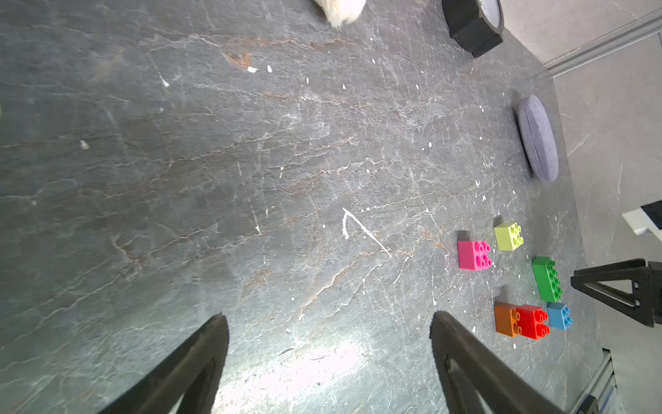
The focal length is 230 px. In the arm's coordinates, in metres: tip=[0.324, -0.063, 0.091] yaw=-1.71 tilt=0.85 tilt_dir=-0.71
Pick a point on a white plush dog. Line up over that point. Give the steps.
White plush dog: pixel (336, 15)
Where the gripper would land: (271, 298)
Offset right in the image ≈ 0.034 m
Offset up in the image ≈ 0.213 m
Image right, in the arm's axes = (cos(yaw), sin(yaw)) = (cos(-1.71), sin(-1.71)) = (-0.139, -0.990)
Image up, in the arm's axes = (-sin(yaw), cos(yaw)) = (0.990, -0.139)
Move = offset right * image right + offset up * image up = 0.034 * (-0.139, -0.990) + 0.213 * (0.990, -0.139) = (0.206, -0.063) m
Target = tip + move = (0.324, -0.063) + (0.206, -0.063) = (0.530, -0.126) m
Distance to move = sqrt(0.206^2 + (-0.063)^2) = 0.215 m
Lined up before moving (within 0.02 m)? 0.215 >= 0.02, so no
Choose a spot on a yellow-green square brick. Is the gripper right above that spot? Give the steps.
Yellow-green square brick: pixel (507, 232)
Where the gripper would land: (271, 298)
Offset right in the image ≈ 0.336 m
Offset up in the image ≈ 0.056 m
Image right, in the arm's axes = (cos(yaw), sin(yaw)) = (cos(-1.71), sin(-1.71)) = (-0.139, -0.990)
Image up, in the arm's axes = (-sin(yaw), cos(yaw)) = (0.990, -0.139)
Move = offset right * image right + offset up * image up = 0.336 * (-0.139, -0.990) + 0.056 * (0.990, -0.139) = (0.009, -0.340) m
Target = tip + move = (0.324, -0.063) + (0.009, -0.340) = (0.333, -0.403) m
Distance to move = sqrt(0.009^2 + (-0.340)^2) = 0.340 m
Lined up (within 0.02 m)? 0.340 >= 0.02, so no
